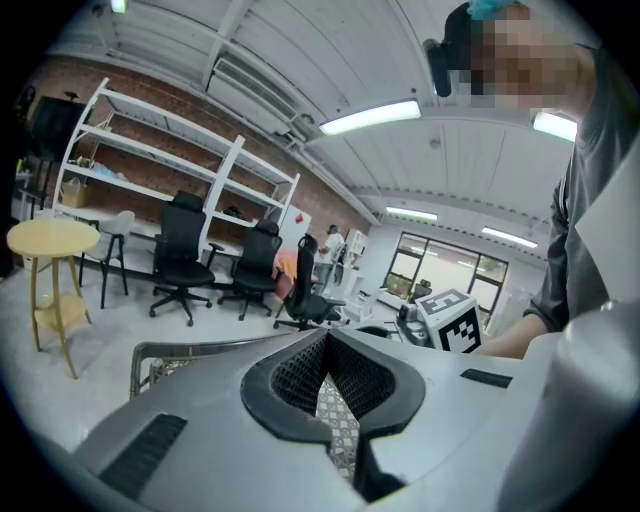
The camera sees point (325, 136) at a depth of 195 centimeters.
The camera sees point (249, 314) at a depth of 160 centimeters.
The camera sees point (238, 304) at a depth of 169 centimeters.
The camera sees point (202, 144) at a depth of 146 centimeters.
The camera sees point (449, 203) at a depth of 228 centimeters.
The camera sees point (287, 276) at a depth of 178 centimeters.
